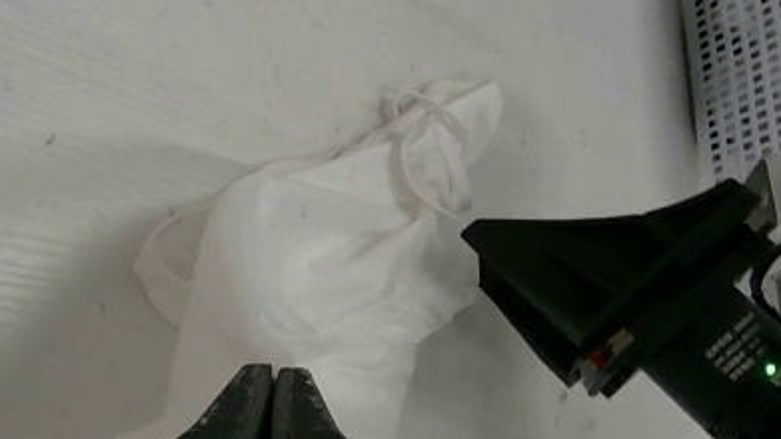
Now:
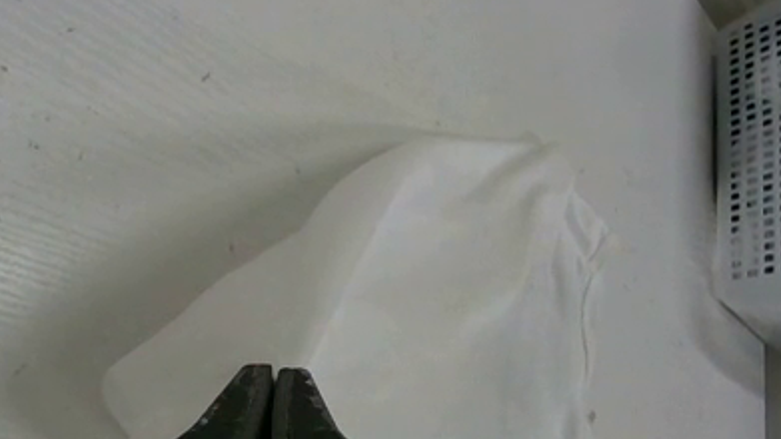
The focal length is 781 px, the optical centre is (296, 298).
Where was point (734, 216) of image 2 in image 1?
[715, 156]
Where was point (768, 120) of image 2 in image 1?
[738, 49]
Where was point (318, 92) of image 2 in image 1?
[188, 128]
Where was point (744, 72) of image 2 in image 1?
[708, 2]
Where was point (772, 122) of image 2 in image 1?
[742, 51]
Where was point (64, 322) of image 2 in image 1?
out of view
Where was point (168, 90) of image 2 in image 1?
[10, 162]
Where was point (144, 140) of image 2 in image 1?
out of view
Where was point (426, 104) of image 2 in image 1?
[321, 113]
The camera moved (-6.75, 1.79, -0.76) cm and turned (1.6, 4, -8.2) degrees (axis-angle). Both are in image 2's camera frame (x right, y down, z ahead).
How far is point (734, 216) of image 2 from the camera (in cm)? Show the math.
Match in image 1: (715, 156)
Lens distortion: small
With the camera's turn undone = (715, 156) rotated by (-1.6, -4, 8.2) degrees = (660, 238)
Parallax in x = 660 - 734 = -74 px
Pixels from centre = 660 - 296 = 364 px
Depth = (focal length * move right - pixels from centre * move ahead) / parallax = (781 * (-6.75) - 364 * (-0.76)) / (-74) = (-5271.75 - (-276.64)) / (-74) = -4995.11 / (-74) = 67.5 cm
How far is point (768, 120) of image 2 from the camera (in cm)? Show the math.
Match in image 1: (738, 49)
Lens distortion: small
With the camera's turn undone = (738, 49) rotated by (-1.6, -4, 8.2) degrees = (694, 140)
Parallax in x = 694 - 768 = -74 px
Pixels from centre = 694 - 296 = 398 px
Depth = (focal length * move right - pixels from centre * move ahead) / parallax = (781 * (-6.75) - 398 * (-0.76)) / (-74) = (-5271.75 - (-302.48)) / (-74) = -4969.27 / (-74) = 67.2 cm
